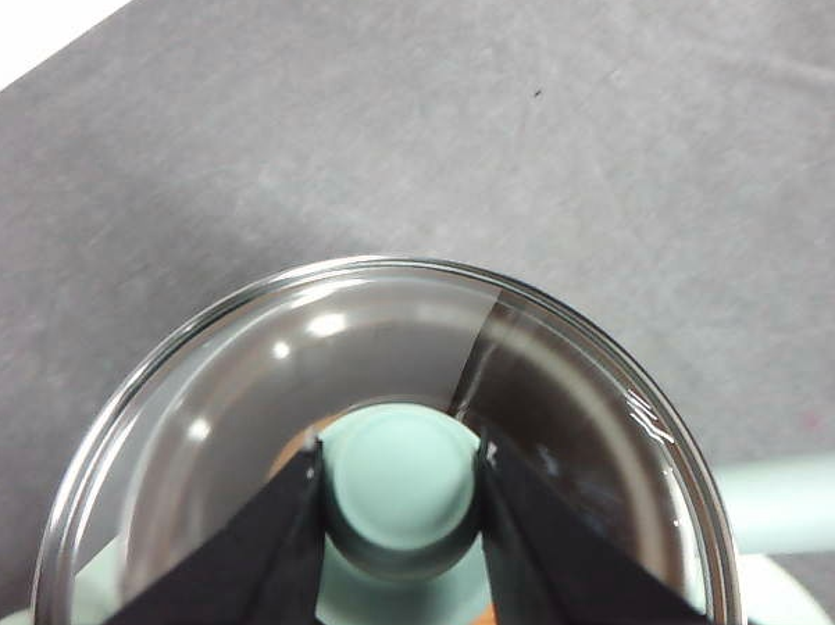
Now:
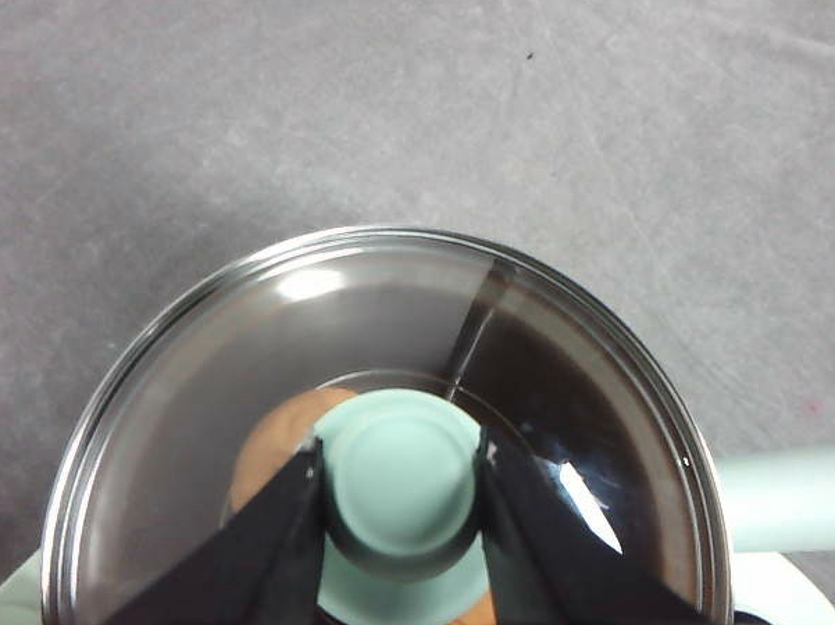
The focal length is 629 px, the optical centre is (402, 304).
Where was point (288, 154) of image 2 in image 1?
[313, 193]
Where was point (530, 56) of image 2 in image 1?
[537, 93]
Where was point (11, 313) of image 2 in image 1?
[69, 344]
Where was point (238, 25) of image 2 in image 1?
[267, 76]
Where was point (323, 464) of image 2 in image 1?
on the gripper
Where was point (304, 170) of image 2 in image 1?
[328, 207]
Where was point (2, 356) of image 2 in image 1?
[61, 383]
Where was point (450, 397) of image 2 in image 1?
[457, 417]
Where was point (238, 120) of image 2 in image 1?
[268, 163]
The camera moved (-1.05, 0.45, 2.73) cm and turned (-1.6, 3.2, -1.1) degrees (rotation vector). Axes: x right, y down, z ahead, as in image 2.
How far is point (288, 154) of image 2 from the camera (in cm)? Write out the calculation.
Match in image 1: (313, 193)
Lens distortion: small
With the camera's turn undone = (313, 193) rotated by (1.6, -3.2, 1.1) degrees = (279, 172)
Disparity in y = 172 - 154 = 18 px
Pixels from centre = 172 - 304 = -132 px
Depth = (focal length * move down - pixels from centre * move ahead) / disparity = (629 * 0.45 - (-132) * 2.73) / 18 = (283.05 - (-360.36)) / 18 = 643.41 / 18 = 35.7 cm
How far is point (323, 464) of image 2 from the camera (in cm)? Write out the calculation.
Match in image 1: it moves with the camera, so can't triangulate
Estimated depth ≈ 11.2 cm
